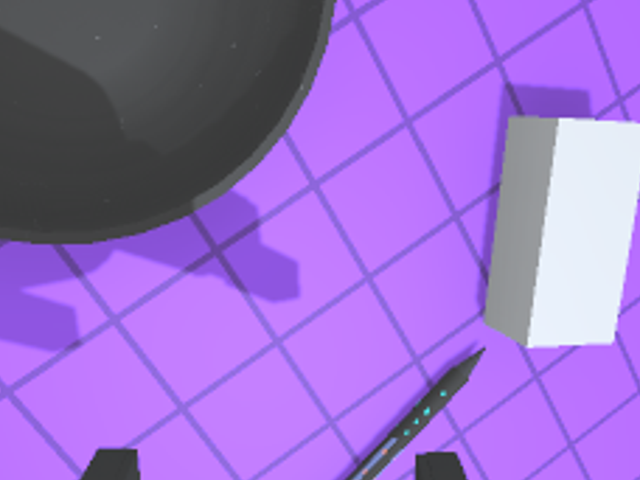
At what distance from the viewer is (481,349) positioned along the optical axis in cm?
24.1

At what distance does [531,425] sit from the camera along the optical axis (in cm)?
26.1

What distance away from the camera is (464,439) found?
0.825ft

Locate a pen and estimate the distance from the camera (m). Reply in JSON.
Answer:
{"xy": [374, 464], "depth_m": 0.232}

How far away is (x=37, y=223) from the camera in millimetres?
155

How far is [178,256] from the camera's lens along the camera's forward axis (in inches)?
7.92
